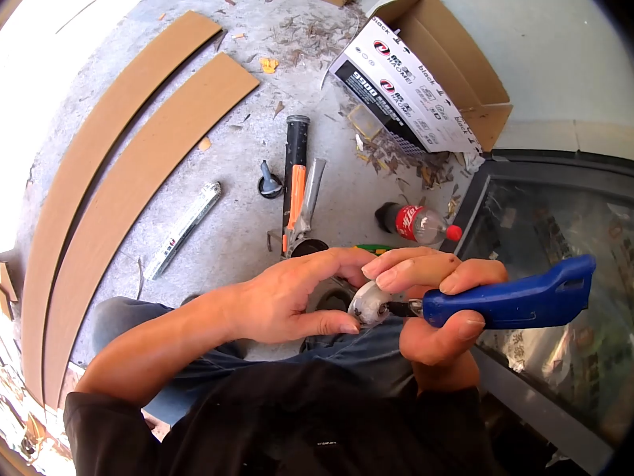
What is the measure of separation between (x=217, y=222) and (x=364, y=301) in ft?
1.626

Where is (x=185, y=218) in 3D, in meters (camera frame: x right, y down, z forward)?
(-0.316, -0.047, 0.532)

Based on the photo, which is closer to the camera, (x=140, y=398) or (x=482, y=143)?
(x=140, y=398)

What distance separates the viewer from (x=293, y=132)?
56.1 cm

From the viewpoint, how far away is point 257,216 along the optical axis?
2.030 feet

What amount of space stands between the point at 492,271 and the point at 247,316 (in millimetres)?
203

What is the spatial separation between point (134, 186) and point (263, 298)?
519 millimetres

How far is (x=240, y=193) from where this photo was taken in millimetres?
598

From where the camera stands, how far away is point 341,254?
0.719 ft

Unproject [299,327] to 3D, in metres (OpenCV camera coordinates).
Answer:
(-0.015, 0.079, 0.207)

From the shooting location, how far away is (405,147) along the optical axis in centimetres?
70.0

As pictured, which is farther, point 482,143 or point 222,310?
point 482,143

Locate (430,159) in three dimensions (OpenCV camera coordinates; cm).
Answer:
(38.0, -26.1, 73.0)

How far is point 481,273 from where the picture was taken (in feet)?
0.404

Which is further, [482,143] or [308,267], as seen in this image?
[482,143]

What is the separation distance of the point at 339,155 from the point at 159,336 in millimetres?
611

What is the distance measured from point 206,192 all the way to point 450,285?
548 mm

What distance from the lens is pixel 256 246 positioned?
2.070 feet

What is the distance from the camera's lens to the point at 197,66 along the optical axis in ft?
1.583

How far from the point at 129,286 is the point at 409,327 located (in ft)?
2.324

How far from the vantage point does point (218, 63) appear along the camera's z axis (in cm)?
47.5
